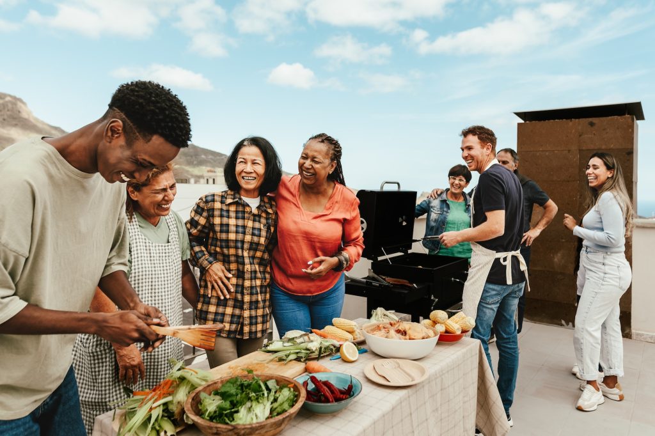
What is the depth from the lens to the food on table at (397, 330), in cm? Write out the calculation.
Edge pixels: (364, 331), (437, 331)
Physical span parallel to the image plane ≈ 30.5 cm
Apparent span = 437 - 364 = 73 px
Focal length ≈ 430 px
Distance from the camera = focal length × physical span / apparent span = 430 × 30.5 / 73 = 179.7 cm
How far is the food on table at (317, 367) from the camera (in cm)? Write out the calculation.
Edge pixels: (305, 370), (330, 370)
Physical span parallel to the image plane ≈ 9.0 cm
Apparent span = 330 - 305 = 25 px
Distance from the camera = focal length × physical span / apparent span = 430 × 9.0 / 25 = 154.8 cm
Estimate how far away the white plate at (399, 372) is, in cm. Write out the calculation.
Edge pixels: (363, 372), (427, 372)
Physical span parallel to the image plane ≈ 23.1 cm
Apparent span = 427 - 363 = 64 px
Distance from the camera = focal length × physical span / apparent span = 430 × 23.1 / 64 = 155.2 cm
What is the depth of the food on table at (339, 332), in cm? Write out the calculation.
Edge pixels: (323, 328), (353, 340)
Physical span parallel to the image plane ≈ 14.0 cm
Apparent span = √((353 - 323)² + (340 - 328)²) = 32 px
Distance from the camera = focal length × physical span / apparent span = 430 × 14.0 / 32 = 188.1 cm
